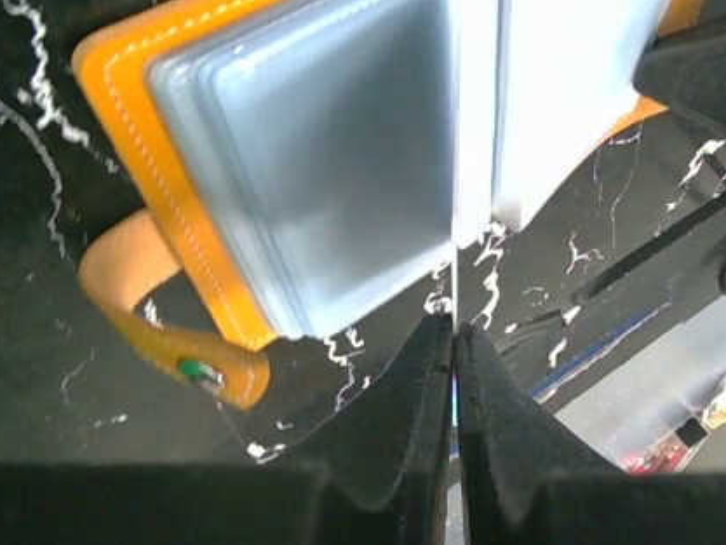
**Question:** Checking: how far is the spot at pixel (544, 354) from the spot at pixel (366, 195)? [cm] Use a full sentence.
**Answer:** The spot at pixel (544, 354) and the spot at pixel (366, 195) are 23.1 cm apart.

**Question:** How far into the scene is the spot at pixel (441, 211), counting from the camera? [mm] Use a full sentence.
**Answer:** From the lens, the spot at pixel (441, 211) is about 192 mm away.

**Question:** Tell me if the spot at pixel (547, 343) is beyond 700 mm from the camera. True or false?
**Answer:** False.

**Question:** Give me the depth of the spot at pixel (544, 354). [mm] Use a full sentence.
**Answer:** The spot at pixel (544, 354) lies at roughly 374 mm from the camera.

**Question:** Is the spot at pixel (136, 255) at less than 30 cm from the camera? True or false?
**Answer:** True.

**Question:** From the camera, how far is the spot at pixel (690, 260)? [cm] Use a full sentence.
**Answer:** The depth of the spot at pixel (690, 260) is 38.9 cm.

